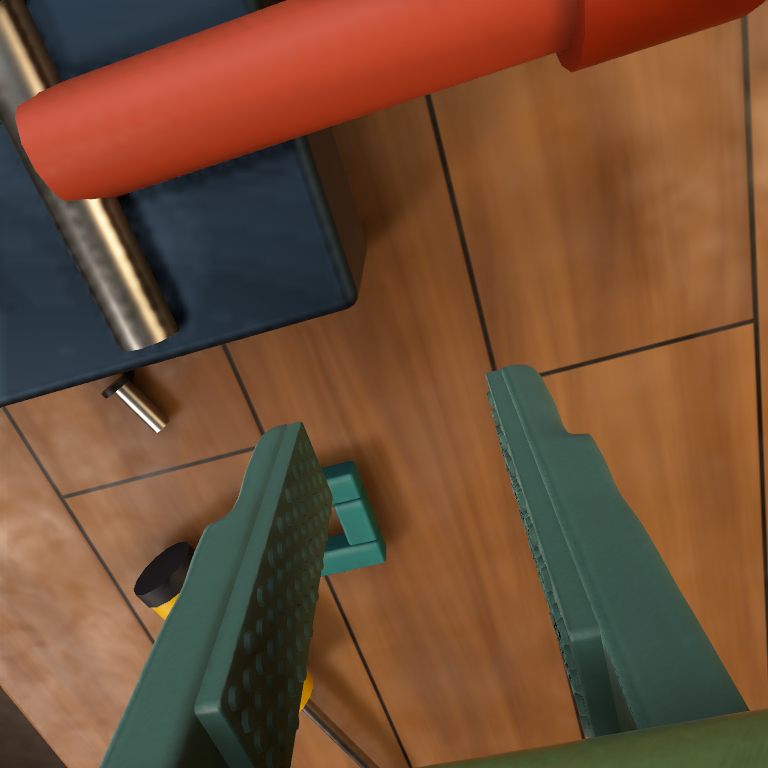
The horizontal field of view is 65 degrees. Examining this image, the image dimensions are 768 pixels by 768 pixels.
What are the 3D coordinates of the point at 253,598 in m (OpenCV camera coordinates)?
(-0.019, 0.031, 0.087)

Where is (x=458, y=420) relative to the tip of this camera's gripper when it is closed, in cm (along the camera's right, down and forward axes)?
(3.2, 1.1, 15.5)

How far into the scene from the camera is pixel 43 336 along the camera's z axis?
199mm

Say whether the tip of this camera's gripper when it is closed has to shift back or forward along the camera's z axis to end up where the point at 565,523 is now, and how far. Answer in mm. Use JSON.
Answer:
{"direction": "back", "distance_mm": 66}

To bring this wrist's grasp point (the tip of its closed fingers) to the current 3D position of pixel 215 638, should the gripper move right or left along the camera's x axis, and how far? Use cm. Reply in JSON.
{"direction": "left", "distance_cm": 2.8}

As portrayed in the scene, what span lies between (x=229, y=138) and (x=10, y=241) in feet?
0.27

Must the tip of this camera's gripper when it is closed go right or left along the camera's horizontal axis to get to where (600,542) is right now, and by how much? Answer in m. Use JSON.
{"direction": "right", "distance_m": 0.022}

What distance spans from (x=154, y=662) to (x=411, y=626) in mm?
307

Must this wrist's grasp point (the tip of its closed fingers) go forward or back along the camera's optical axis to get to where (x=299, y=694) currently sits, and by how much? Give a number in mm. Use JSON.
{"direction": "back", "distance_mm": 51}

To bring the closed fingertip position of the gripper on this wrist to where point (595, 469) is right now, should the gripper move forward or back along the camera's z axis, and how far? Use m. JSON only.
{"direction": "back", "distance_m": 0.058}

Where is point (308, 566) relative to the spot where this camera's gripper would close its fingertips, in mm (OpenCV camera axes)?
(-19, 27, -32)

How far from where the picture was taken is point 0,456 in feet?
1.03

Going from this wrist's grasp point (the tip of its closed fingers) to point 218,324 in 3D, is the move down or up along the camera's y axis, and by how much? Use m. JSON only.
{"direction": "up", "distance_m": 0.027}

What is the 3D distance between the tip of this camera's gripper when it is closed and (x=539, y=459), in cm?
5.6

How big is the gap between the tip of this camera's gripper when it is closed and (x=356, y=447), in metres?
0.17

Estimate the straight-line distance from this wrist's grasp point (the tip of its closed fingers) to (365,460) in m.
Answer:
0.17

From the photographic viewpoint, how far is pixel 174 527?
33.3cm

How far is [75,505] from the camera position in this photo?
1.075 ft

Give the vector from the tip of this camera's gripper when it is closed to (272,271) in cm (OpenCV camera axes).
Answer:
(-4.0, -4.2, 4.2)

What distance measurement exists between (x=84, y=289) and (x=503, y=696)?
34.8 cm
